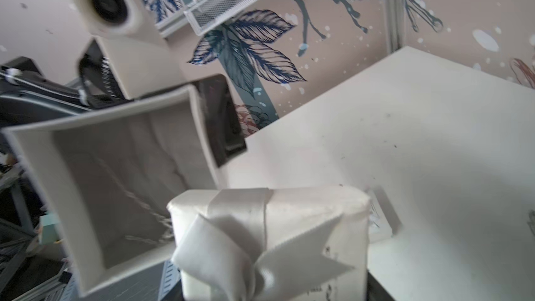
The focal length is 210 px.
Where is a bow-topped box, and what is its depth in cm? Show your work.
Pixel: (272, 249)
Edges: (179, 267), (366, 267)
Size in the image = 366 - 179 = 187 px
Physical size ≈ 6.8 cm
Depth = focal length × physical size / size in the image = 210 × 6.8 / 187 = 7.6 cm
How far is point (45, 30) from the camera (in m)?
0.513
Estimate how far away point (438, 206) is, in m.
0.345
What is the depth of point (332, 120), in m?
0.597
